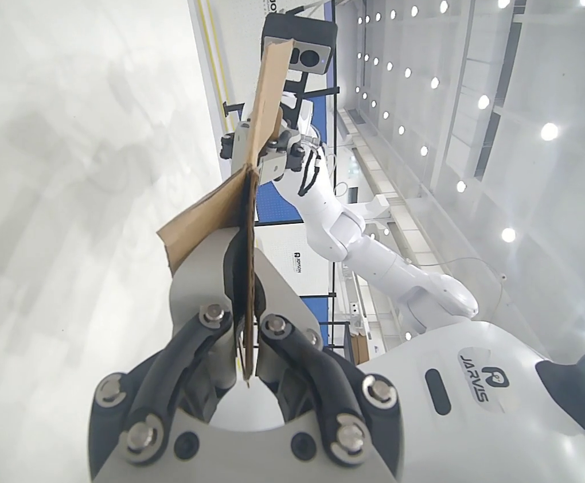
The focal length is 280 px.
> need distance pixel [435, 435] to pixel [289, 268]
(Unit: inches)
Looks like 142.1 in.
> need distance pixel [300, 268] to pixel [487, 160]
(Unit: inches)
Looks like 126.7 in.
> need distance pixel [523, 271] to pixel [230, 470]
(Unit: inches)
Looks like 196.4 in.
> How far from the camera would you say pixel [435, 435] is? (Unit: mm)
Around 391 mm.
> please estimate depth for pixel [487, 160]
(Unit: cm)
Roughly 444.8 cm.
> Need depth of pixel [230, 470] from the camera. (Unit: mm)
51 mm or so.
